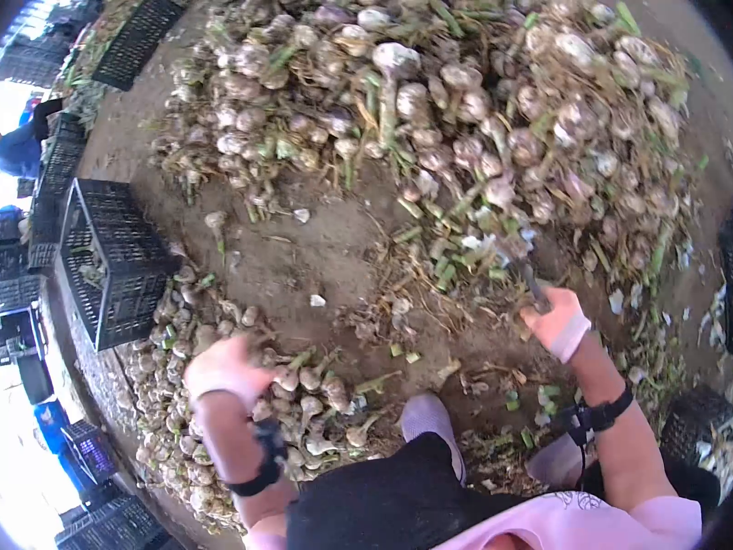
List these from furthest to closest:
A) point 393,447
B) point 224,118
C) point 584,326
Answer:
point 393,447 > point 224,118 > point 584,326

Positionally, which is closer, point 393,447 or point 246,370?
point 246,370

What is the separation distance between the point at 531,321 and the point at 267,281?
48.3cm

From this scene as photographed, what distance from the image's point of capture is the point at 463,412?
464 mm

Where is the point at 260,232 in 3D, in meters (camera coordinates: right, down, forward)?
(-0.216, -0.088, 0.543)

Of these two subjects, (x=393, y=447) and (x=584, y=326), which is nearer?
(x=584, y=326)

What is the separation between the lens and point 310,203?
1.682ft

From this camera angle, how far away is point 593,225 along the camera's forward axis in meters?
0.377

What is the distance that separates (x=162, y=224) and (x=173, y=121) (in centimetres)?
34.6

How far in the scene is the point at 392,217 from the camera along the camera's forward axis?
19.00 inches

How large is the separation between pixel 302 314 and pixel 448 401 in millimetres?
329

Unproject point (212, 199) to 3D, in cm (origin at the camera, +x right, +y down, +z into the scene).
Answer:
(-36.5, -18.1, 58.0)

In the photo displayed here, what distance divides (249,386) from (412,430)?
320 mm

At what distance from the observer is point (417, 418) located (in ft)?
1.510

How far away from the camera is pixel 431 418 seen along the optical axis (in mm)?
454

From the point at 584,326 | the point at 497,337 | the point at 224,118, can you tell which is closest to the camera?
the point at 584,326

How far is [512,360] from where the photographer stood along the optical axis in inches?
17.50

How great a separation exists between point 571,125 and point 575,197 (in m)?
0.168

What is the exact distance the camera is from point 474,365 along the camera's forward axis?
0.460m

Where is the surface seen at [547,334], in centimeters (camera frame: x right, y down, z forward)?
(22.3, 7.3, 28.8)

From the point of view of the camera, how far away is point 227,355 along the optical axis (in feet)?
0.993

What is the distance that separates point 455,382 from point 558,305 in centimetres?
25.4

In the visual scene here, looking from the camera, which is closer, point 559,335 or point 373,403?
point 559,335
